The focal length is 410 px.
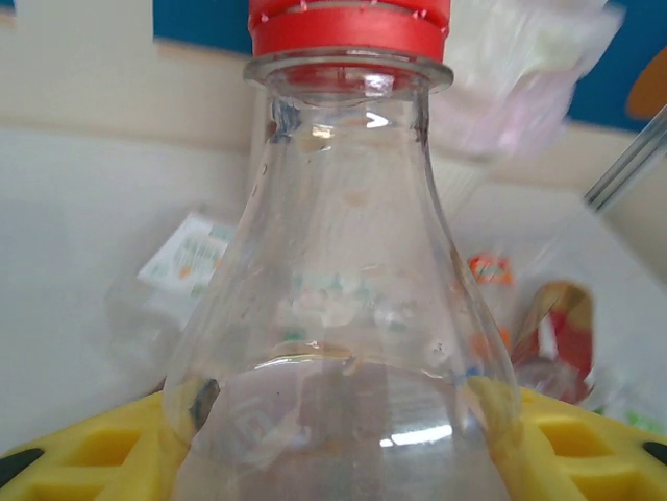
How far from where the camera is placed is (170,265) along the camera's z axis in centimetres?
34.1

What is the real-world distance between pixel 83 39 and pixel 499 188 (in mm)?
631

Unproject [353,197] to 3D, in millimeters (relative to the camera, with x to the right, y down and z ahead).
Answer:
(3, -9, 71)

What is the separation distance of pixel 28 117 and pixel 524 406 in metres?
0.59

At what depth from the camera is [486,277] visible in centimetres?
44.7

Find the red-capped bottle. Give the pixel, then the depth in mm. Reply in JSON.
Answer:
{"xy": [344, 261], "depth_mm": 68}

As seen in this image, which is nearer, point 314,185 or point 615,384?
point 314,185

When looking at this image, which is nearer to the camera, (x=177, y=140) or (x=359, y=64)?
(x=359, y=64)

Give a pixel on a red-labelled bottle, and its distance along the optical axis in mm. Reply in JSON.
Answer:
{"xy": [558, 329], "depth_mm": 405}

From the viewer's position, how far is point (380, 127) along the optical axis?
73 mm

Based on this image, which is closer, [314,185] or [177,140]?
[314,185]

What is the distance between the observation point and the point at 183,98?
500mm

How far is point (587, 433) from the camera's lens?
0.07 m

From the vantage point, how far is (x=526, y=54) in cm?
22.5

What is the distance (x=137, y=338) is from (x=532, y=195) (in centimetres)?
67.6

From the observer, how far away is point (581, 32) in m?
0.23

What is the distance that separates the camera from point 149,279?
1.070 feet

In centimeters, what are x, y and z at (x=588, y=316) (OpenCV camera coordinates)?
(27.1, 7.1, 43.2)

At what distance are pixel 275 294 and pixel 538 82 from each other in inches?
9.72
